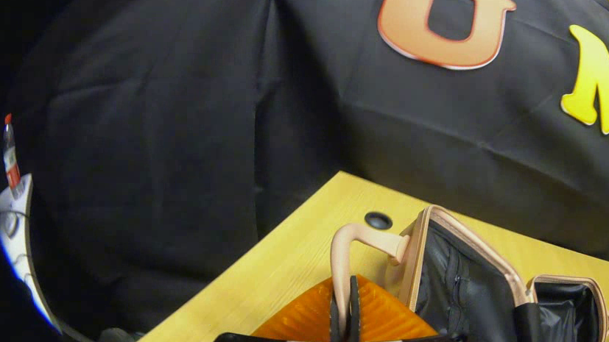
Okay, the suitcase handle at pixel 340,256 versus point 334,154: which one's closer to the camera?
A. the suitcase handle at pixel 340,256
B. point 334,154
A
